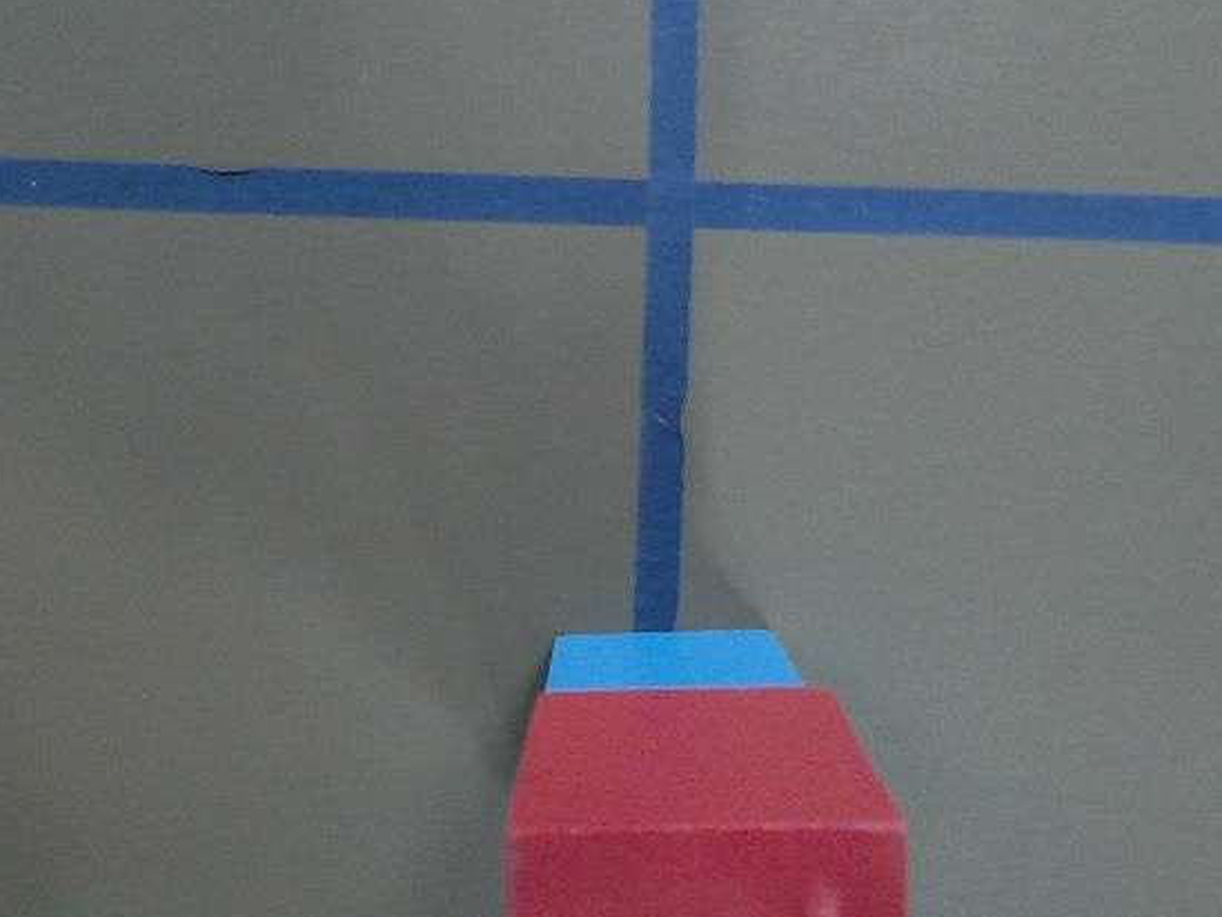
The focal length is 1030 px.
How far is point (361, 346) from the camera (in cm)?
22.6
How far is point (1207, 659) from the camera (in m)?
0.23
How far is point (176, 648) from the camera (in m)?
0.23
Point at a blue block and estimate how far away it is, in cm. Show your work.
Pixel: (631, 659)
Endpoints: (550, 663), (786, 658)
Apparent span = sqrt((786 - 550)^2 + (663 - 658)^2) = 236 px
True span ≈ 4.8 cm
Depth = focal length * true span / apparent span = 1030 * 4.8 / 236 = 20.9 cm
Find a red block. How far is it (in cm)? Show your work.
Pixel: (680, 817)
Endpoints: (510, 819), (902, 819)
Apparent span = 902 - 510 = 392 px
True span ≈ 5.1 cm
Depth = focal length * true span / apparent span = 1030 * 5.1 / 392 = 13.4 cm
